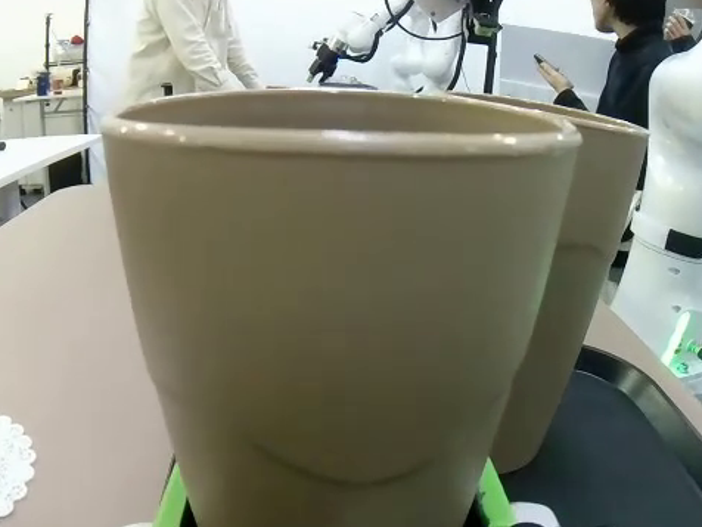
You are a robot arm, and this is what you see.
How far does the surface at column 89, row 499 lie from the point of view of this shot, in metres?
Depth: 0.191 m.
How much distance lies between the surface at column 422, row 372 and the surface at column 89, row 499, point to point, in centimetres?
Roughly 19.2 cm.
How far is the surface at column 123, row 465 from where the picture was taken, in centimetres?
Around 21.3 cm.
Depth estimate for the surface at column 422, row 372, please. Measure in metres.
The camera is 0.067 m from the surface at column 422, row 372.
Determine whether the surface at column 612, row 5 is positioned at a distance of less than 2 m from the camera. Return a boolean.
True
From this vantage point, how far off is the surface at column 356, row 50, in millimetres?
About 1929 mm from the camera.
